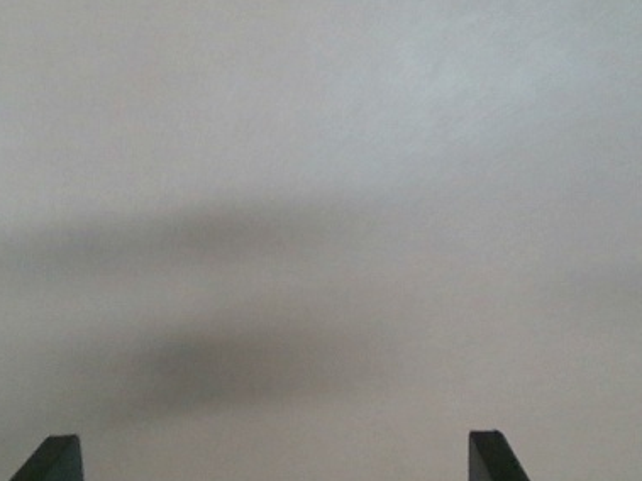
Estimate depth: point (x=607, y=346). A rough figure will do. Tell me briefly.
372 mm or so.
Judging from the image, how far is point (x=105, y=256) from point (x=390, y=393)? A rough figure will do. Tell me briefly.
I'd say 180 mm.
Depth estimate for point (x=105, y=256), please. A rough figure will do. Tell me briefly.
The camera is 372 mm from point (x=105, y=256).
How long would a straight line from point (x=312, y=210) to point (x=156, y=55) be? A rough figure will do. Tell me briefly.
Around 121 mm, point to point.
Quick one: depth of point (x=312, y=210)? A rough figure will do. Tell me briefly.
364 mm or so.
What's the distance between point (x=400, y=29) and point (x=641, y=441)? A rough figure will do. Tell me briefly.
Approximately 270 mm.
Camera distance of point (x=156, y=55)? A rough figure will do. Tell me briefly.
That's 353 mm.
